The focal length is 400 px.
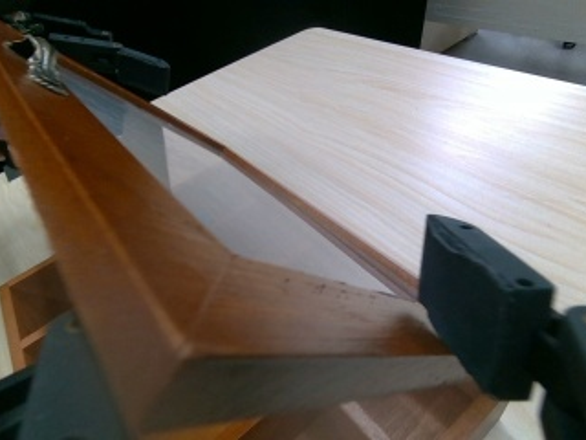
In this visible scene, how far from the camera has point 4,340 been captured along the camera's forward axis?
0.305 meters

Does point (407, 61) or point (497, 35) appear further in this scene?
point (497, 35)

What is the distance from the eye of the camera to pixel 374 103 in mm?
475

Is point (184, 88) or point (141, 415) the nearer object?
point (141, 415)

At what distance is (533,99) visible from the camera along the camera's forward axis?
425mm

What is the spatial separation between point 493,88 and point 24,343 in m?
0.499

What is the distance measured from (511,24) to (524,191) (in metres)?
1.594

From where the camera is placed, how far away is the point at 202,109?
0.544 meters

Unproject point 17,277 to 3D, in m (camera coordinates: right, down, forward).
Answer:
(-0.199, 0.042, 0.280)

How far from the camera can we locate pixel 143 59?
0.286m

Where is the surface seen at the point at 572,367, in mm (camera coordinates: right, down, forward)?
(42, 22, 61)

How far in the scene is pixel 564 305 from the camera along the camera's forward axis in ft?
0.830

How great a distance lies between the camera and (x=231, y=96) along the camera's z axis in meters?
0.557

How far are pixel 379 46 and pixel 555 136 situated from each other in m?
0.307

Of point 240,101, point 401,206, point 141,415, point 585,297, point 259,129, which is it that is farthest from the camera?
point 240,101

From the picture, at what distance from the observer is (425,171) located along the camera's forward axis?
36.9 centimetres

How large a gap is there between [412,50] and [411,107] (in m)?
0.160
